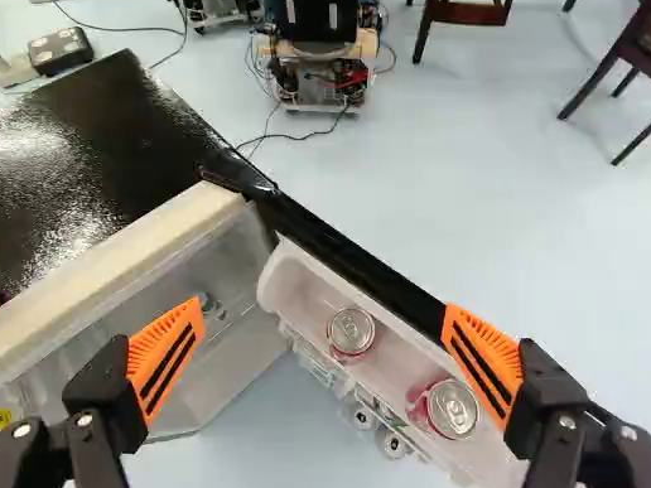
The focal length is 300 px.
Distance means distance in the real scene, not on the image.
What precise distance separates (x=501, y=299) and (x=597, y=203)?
67.3cm

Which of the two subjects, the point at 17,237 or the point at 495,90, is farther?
the point at 495,90

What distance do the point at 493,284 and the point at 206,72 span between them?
193.8 cm

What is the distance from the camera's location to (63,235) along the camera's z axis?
1.091 ft

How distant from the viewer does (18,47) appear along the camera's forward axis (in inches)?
78.30

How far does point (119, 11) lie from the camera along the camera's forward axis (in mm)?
2156

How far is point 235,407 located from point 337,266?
82.8cm

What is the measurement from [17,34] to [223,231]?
310.6cm

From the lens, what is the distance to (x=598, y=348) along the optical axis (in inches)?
40.12

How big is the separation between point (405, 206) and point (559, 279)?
643 millimetres

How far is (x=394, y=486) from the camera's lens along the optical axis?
2.800ft

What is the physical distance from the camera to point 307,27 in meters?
1.166

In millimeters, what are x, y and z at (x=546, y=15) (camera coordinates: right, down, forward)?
(1543, -1592, 2045)

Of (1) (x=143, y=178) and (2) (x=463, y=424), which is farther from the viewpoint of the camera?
(1) (x=143, y=178)

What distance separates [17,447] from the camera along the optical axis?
92 millimetres

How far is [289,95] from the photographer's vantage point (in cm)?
153.2

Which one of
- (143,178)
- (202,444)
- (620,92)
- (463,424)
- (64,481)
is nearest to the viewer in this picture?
(64,481)

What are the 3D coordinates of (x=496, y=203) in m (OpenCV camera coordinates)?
(0.743, -0.176, 1.307)

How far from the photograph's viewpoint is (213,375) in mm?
825

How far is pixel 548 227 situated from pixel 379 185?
0.719 m

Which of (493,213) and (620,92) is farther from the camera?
(620,92)

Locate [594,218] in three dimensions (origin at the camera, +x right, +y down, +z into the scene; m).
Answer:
(1.135, -0.107, 1.255)

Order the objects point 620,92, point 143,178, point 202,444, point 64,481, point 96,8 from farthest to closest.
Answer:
1. point 96,8
2. point 620,92
3. point 202,444
4. point 143,178
5. point 64,481
